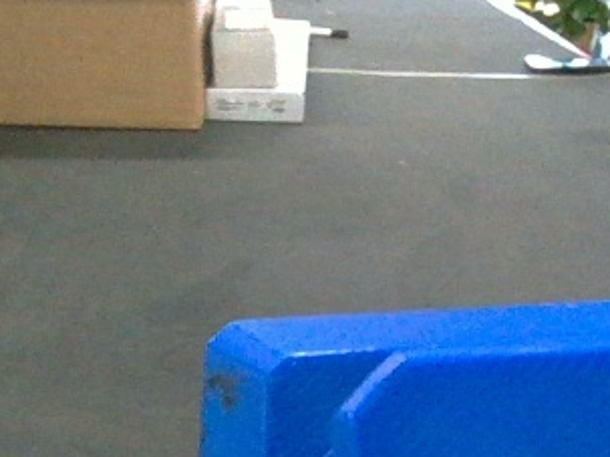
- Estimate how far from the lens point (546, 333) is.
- 68 mm.
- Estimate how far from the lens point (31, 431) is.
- 557 mm.
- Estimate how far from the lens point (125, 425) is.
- 561 mm.
